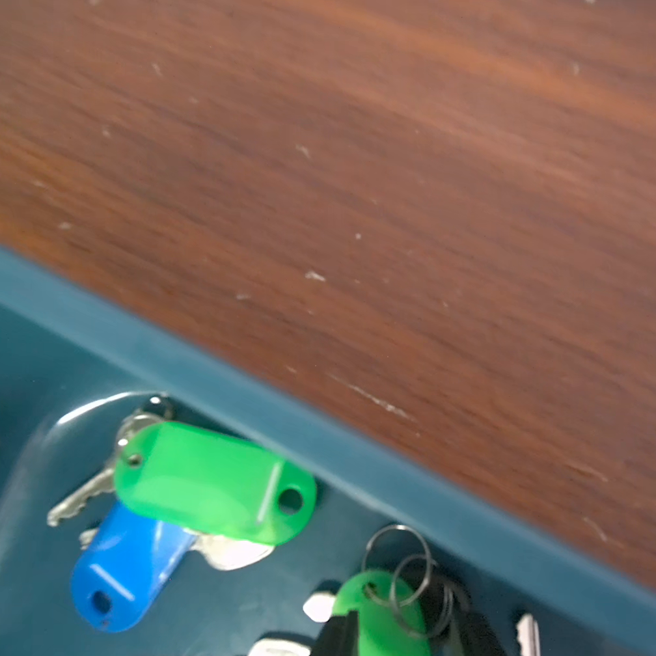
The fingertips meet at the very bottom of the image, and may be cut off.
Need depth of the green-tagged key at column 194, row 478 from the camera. 4 in
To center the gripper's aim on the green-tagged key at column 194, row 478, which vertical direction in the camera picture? up
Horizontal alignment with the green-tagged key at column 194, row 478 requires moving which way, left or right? left
